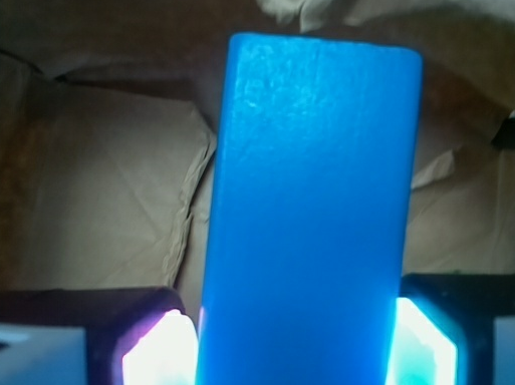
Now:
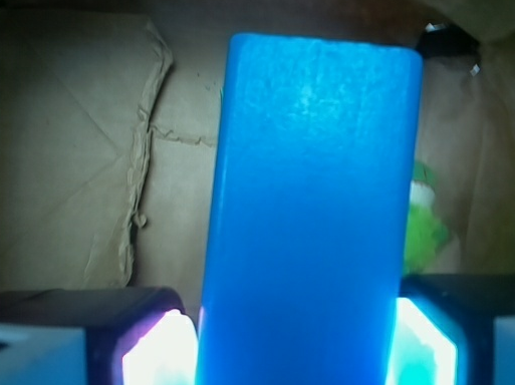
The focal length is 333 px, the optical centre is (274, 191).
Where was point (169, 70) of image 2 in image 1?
[212, 157]
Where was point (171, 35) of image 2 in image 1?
[219, 117]
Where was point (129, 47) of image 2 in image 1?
[178, 128]
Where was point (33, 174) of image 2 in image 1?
[79, 248]
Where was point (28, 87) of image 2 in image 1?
[82, 163]
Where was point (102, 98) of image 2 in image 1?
[149, 179]
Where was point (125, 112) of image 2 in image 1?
[169, 195]
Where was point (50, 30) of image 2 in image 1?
[107, 107]
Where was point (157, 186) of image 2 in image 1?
[191, 273]
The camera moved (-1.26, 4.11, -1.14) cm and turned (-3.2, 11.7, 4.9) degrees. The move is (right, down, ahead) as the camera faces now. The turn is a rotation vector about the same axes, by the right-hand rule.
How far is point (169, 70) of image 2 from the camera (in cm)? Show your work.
In image 1: (212, 157)
Lens distortion: small
Without the rotation = (212, 157) rotated by (3.2, -11.7, -4.9) degrees = (133, 144)
Parallax in y = 144 - 70 = 74 px
Pixels from centre = 144 - 191 = -47 px
Depth = (focal length · move down - pixels from centre · move ahead) / parallax = (333 · 4.11 - (-47) · (-1.14)) / 74 = (1368.63 - 53.58) / 74 = 1315.05 / 74 = 17.8 cm
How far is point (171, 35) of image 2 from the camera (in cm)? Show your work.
In image 1: (219, 117)
Lens distortion: small
Without the rotation = (219, 117) rotated by (3.2, -11.7, -4.9) degrees = (137, 101)
Parallax in y = 101 - 35 = 66 px
Pixels from centre = 101 - 191 = -90 px
Depth = (focal length · move down - pixels from centre · move ahead) / parallax = (333 · 4.11 - (-90) · (-1.14)) / 66 = (1368.63 - 102.6) / 66 = 1266.03 / 66 = 19.2 cm
